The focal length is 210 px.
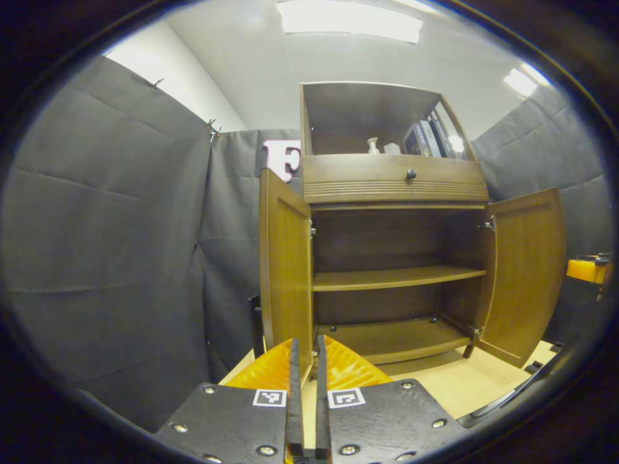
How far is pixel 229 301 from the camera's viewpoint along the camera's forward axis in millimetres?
1033

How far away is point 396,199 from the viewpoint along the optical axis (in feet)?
1.664

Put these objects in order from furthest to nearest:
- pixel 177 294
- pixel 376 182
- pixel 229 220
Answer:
pixel 229 220
pixel 177 294
pixel 376 182

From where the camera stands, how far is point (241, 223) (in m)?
1.146

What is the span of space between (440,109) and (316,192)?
0.818 metres

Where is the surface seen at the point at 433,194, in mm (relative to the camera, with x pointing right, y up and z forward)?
(347, 119, 496)

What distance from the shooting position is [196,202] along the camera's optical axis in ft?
3.452

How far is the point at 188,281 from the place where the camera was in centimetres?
90.0

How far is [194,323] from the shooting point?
845 millimetres

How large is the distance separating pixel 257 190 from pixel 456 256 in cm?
114.2

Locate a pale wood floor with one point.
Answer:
[460,393]

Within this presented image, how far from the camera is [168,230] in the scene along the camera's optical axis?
0.858 m

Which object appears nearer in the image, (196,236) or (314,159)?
(314,159)

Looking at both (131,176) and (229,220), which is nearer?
(131,176)

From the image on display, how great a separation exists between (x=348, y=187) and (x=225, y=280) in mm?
885

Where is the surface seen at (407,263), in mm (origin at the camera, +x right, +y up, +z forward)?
(451, -164, 866)

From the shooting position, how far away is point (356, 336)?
715mm

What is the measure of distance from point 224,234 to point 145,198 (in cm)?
51.1
